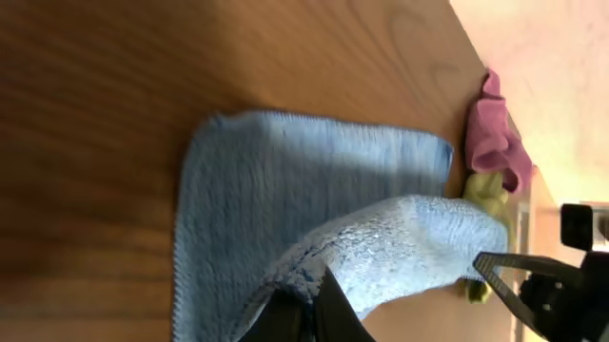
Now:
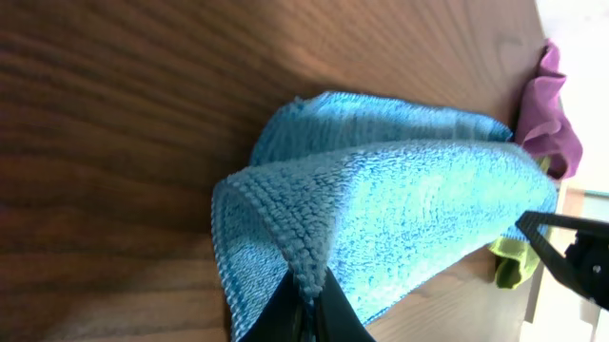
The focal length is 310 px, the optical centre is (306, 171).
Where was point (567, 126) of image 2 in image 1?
[516, 144]
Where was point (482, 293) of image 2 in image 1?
[455, 305]
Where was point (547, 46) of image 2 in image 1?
[488, 74]
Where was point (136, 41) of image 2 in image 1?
[73, 65]
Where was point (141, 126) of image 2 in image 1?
[77, 131]
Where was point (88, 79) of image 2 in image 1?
[29, 93]
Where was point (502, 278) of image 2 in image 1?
[472, 292]
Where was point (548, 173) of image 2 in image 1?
[503, 186]
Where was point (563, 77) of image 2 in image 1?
[503, 99]
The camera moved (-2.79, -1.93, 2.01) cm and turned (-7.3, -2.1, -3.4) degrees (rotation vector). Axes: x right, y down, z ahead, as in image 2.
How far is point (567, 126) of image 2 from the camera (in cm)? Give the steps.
Match in image 1: (516, 144)
Lens distortion: small
Corrected for the turn = (516, 144) rotated by (7.3, 2.1, 3.4) degrees = (539, 116)
Disparity in x = 539 - 567 = -28 px
Pixels from centre = 539 - 306 = 233 px
Depth = (focal length * move right - pixels from centre * move ahead) / disparity = (310 * (-2.79) - 233 * 2.01) / (-28) = (-864.9 - 468.33) / (-28) = -1333.23 / (-28) = 47.6 cm
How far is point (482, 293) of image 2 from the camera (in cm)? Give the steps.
Match in image 1: (455, 305)
Lens distortion: small
Corrected for the turn = (455, 305) rotated by (7.3, 2.1, 3.4) degrees = (455, 271)
Disparity in x = 455 - 482 = -27 px
Pixels from centre = 455 - 306 = 149 px
Depth = (focal length * move right - pixels from centre * move ahead) / disparity = (310 * (-2.79) - 149 * 2.01) / (-27) = (-864.9 - 299.49) / (-27) = -1164.39 / (-27) = 43.1 cm
